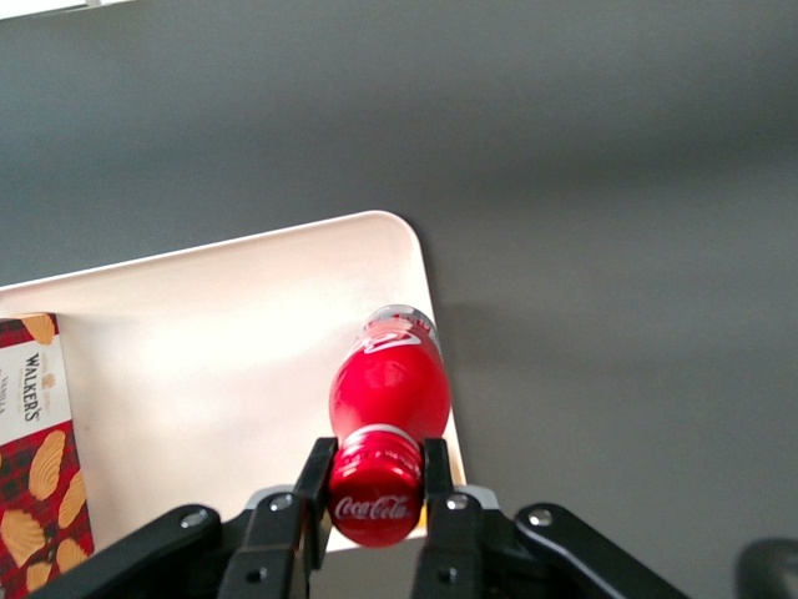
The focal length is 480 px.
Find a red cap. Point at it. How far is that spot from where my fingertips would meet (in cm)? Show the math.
Where the fingertips would meet: at (374, 465), depth ~ 15.5 cm
Red cap: at (375, 479), depth ~ 12.3 cm
Ahead = object depth - fingertip depth = 12.3 - 15.5 = -3.2 cm
Right of the fingertips ~ 0.2 cm
Down from the fingertips ~ -0.7 cm
Total distance = sqrt(ahead**2 + right**2 + down**2) = sqrt((-3.2)**2 + 0.2**2 + (-0.7)**2) = 3.3 cm
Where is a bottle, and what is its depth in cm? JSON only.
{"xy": [389, 392], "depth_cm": 16.6}
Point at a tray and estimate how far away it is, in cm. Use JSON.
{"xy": [203, 352], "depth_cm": 38.7}
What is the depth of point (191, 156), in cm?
37.3
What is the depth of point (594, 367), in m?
0.38
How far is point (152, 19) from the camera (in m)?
0.36
